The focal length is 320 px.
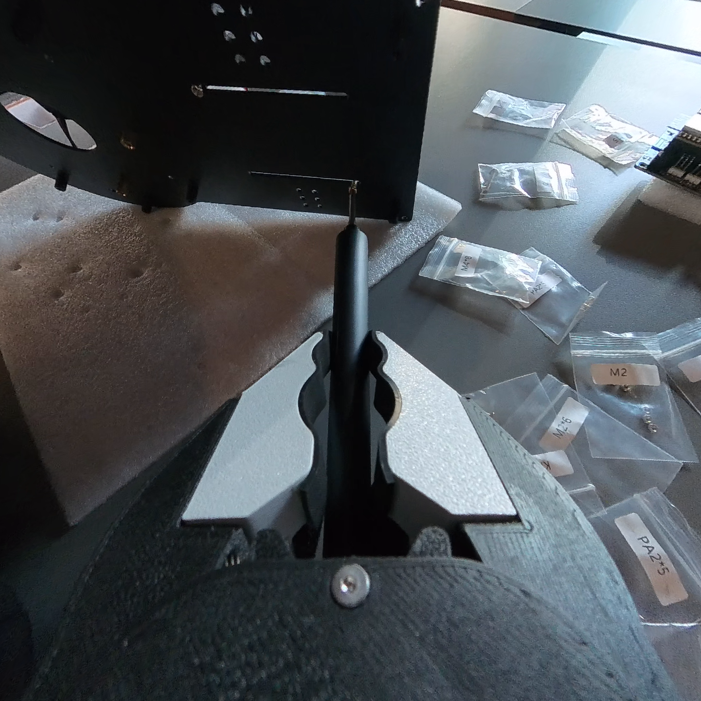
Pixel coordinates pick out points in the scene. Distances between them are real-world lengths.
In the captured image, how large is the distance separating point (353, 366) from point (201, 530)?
0.081 metres

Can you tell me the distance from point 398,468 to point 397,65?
0.446 ft

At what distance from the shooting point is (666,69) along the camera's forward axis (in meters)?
0.271

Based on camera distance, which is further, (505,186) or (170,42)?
(505,186)

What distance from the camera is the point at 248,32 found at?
0.117m

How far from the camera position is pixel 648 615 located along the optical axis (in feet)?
0.364

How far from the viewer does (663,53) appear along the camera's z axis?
28.4 cm

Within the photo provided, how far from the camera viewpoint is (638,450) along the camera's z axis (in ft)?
0.450

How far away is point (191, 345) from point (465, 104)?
0.983ft

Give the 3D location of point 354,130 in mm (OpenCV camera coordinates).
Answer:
(2, -99, 149)

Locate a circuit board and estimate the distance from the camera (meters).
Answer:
(696,154), 0.185 meters

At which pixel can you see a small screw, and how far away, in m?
(353, 186), 0.186 m

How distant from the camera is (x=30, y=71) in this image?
0.148 meters

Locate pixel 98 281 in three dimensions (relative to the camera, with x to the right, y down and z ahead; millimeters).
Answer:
(-174, -47, 227)

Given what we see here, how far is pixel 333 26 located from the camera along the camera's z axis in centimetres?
11.0

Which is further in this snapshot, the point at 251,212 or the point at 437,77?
the point at 437,77

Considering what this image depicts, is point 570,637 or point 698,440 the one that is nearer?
point 570,637

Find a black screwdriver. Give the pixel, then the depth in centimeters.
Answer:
[347,294], 14.5 centimeters

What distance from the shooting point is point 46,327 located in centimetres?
21.2
